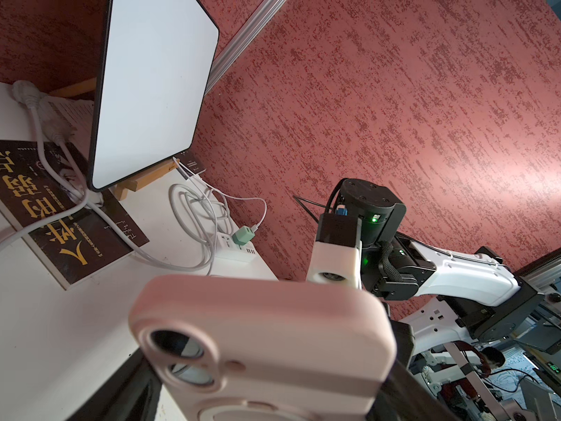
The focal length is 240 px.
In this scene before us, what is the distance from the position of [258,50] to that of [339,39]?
0.235m

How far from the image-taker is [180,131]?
54.8 cm

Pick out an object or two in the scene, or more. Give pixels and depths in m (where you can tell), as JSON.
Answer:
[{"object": "phone", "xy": [264, 328]}, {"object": "book", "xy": [45, 204], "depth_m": 0.284}, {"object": "green charger", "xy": [242, 235], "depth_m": 0.615}]

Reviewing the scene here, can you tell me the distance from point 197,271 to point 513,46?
35.83 inches

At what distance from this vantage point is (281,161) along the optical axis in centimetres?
76.9

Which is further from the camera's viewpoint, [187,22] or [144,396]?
[187,22]

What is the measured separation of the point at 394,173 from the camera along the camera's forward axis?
0.734 meters

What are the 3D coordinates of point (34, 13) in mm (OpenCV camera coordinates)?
(-360, -271, 312)

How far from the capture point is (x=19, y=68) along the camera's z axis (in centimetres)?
34.8

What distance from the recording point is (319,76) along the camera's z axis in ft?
2.312

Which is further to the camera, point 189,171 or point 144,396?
point 189,171

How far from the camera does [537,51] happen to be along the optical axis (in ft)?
2.075

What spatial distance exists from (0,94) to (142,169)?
224 mm

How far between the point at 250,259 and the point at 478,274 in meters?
0.478

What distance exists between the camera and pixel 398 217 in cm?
27.6

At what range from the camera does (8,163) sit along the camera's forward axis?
27.3cm

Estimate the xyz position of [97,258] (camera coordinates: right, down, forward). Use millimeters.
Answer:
(-251, 61, 302)

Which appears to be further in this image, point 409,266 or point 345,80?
point 345,80
